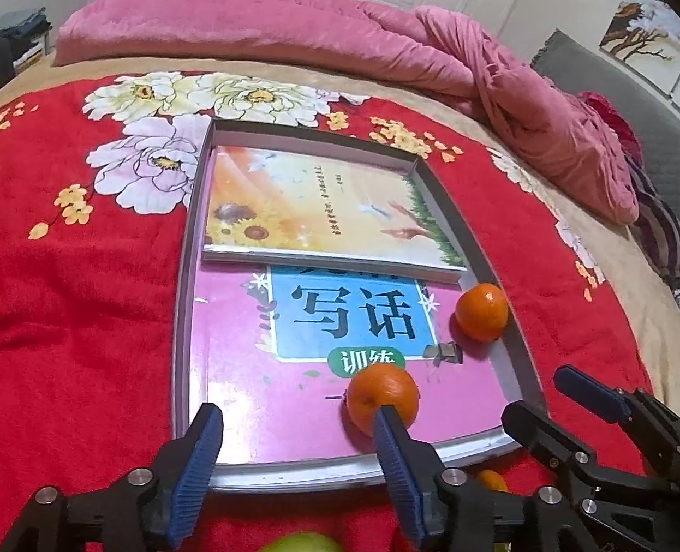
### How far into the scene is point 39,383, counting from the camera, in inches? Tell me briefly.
From the lens, point 39,383 is about 4.9 in away.

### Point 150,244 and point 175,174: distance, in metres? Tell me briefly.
Measured in 3D, the distance from point 150,244 to point 175,174 is 0.086 m.

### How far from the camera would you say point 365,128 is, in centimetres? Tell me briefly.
Seen from the camera, point 365,128 lies at a depth of 40.3 cm.

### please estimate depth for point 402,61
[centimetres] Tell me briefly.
The distance between the lens and point 402,61 is 60.7 cm.

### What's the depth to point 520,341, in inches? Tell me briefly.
Seen from the camera, point 520,341 lies at a depth of 8.7 in.

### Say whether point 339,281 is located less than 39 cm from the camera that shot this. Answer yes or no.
Yes

